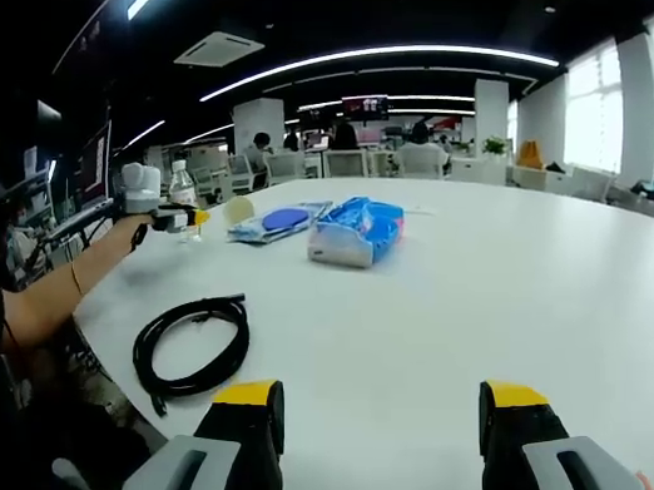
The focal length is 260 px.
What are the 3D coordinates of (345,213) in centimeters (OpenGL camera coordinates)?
(2.6, 4.5, -37.6)

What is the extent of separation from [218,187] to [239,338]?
4087 millimetres

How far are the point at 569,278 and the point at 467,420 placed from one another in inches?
10.83

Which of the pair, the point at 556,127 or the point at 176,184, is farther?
the point at 556,127

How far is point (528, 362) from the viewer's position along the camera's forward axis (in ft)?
0.484

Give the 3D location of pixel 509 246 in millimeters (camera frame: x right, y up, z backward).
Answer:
(296, 3, -359)

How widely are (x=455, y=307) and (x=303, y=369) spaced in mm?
158

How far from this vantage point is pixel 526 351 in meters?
0.159

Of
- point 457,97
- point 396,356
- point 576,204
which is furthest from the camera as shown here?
point 457,97

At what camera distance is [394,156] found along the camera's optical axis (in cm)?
278.7

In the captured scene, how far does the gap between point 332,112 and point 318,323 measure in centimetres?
563.7

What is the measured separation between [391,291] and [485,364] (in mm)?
136

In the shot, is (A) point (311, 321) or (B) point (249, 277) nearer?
(A) point (311, 321)

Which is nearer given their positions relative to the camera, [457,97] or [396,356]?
[396,356]

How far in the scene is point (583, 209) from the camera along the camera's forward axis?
0.590m

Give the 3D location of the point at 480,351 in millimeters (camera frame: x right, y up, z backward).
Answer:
(122, -86, -174)

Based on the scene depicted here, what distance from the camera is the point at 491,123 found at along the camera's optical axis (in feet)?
13.023

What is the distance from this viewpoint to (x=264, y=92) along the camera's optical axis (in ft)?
15.963

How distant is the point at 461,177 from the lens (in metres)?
2.836

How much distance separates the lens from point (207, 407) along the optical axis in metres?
0.154

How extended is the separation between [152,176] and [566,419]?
54.1 cm

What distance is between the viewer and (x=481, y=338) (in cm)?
18.7

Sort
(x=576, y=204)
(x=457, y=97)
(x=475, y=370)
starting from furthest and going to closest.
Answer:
(x=457, y=97) → (x=576, y=204) → (x=475, y=370)
